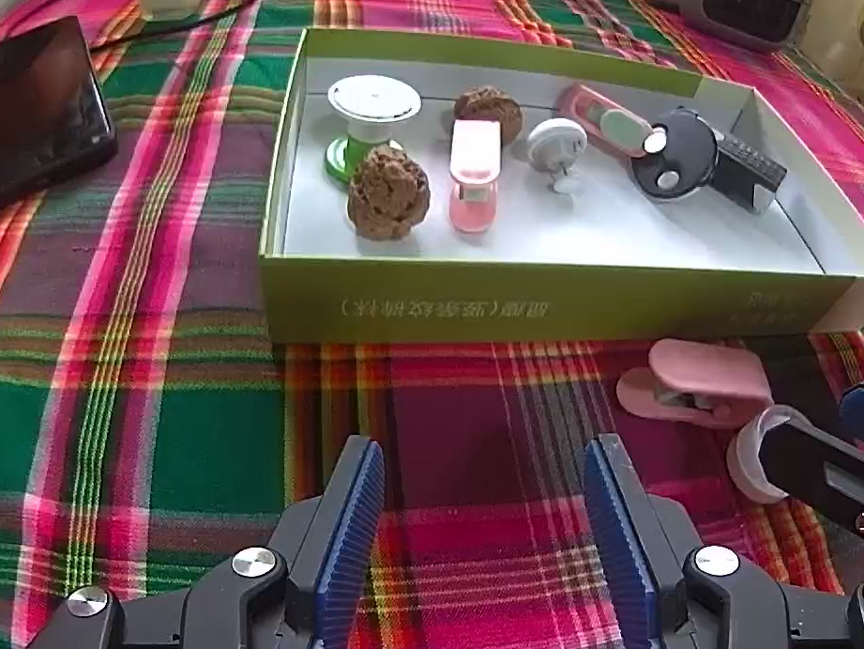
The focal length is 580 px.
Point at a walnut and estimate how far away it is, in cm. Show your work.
Position in the image: (386, 192)
Endpoints: (364, 236), (410, 158)
Apparent size = √((410 - 364)² + (236 - 158)²) = 91 px
Actual size ≈ 2.9 cm
Distance from the camera = focal length · actual size / apparent size = 580 · 2.9 / 91 = 18.5 cm
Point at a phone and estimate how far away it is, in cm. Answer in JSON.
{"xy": [37, 112], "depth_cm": 19.8}
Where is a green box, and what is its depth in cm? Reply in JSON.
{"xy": [646, 281], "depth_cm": 16.4}
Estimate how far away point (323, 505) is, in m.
0.093
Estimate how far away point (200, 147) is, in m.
0.215
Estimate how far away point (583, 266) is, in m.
0.156
